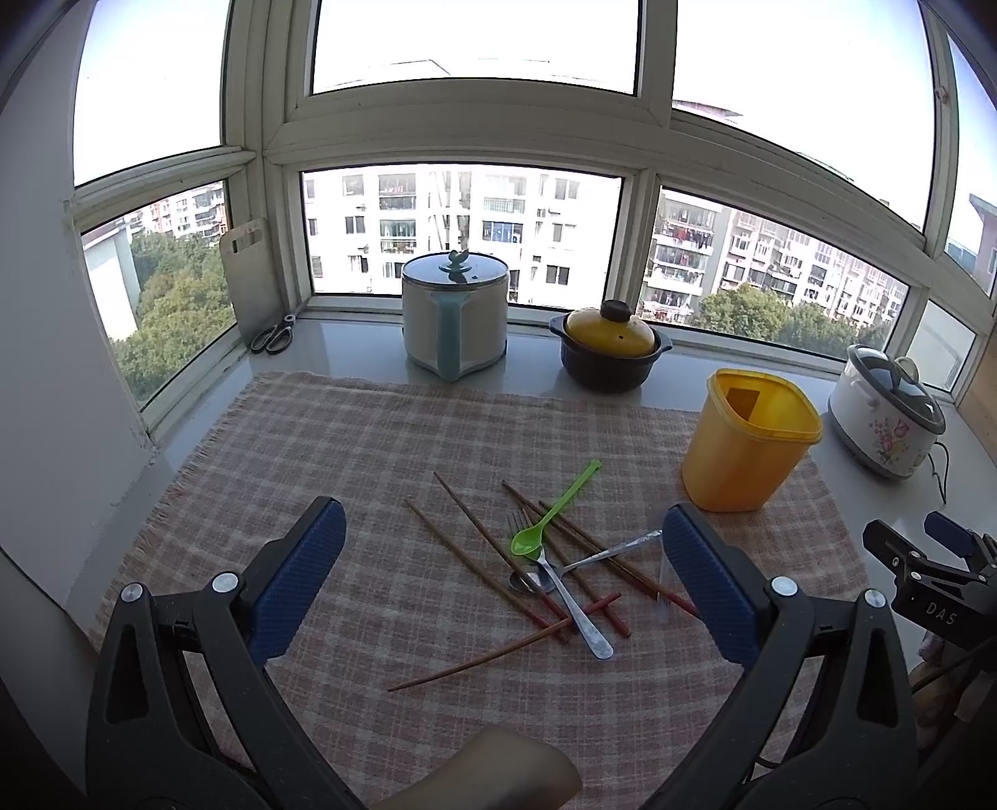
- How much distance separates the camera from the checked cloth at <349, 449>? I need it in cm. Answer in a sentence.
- The checked cloth at <349, 449> lies at roughly 45.1 centimeters from the camera.
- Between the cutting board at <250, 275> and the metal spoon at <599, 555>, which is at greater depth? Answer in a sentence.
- Measured from the camera, the farther of the cutting board at <250, 275> and the metal spoon at <599, 555> is the cutting board.
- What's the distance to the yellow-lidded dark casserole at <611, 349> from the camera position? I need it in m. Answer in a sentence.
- The camera is separated from the yellow-lidded dark casserole at <611, 349> by 0.532 meters.
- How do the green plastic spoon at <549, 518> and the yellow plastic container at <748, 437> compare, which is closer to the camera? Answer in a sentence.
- The green plastic spoon at <549, 518> and the yellow plastic container at <748, 437> differ in depth, and the closer of them is the yellow plastic container.
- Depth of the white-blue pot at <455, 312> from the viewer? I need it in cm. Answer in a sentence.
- The z-distance from the camera to the white-blue pot at <455, 312> is 49.6 centimeters.
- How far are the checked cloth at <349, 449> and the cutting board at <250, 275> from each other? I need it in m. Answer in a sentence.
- distance from the checked cloth at <349, 449> to the cutting board at <250, 275> is roughly 0.445 meters
